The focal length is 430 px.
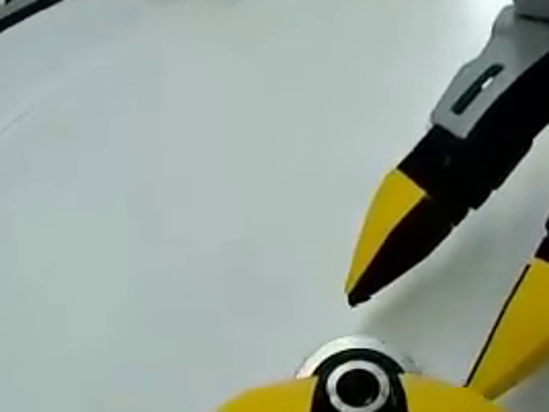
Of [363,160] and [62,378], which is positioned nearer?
[62,378]

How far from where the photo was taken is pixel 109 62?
1.484 ft

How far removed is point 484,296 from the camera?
0.16 m

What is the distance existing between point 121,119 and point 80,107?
71mm

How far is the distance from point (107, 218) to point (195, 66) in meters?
0.20

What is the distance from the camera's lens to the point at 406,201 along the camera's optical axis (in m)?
0.14

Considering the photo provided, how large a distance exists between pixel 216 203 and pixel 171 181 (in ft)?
0.13

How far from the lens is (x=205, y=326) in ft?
0.57

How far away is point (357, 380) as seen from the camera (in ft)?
0.41

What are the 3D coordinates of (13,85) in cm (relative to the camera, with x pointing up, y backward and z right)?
(14.5, -47.8, -35.1)

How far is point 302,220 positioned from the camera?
8.33 inches

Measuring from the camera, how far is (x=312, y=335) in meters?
0.16

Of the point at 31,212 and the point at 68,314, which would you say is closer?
the point at 68,314

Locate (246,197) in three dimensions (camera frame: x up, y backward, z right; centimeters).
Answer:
(0.4, -23.1, -1.5)

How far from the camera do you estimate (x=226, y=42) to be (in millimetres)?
428

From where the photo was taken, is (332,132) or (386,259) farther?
(332,132)

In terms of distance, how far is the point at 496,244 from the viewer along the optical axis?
177 millimetres

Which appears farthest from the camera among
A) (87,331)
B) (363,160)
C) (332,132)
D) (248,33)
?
(248,33)

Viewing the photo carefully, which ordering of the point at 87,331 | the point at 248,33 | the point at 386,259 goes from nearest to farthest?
the point at 386,259, the point at 87,331, the point at 248,33

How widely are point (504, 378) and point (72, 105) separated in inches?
15.82

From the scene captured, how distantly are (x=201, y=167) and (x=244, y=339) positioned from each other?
0.408 ft

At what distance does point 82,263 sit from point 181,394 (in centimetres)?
9.9

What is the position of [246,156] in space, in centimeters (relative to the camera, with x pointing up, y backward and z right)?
(2.9, -26.0, -1.7)
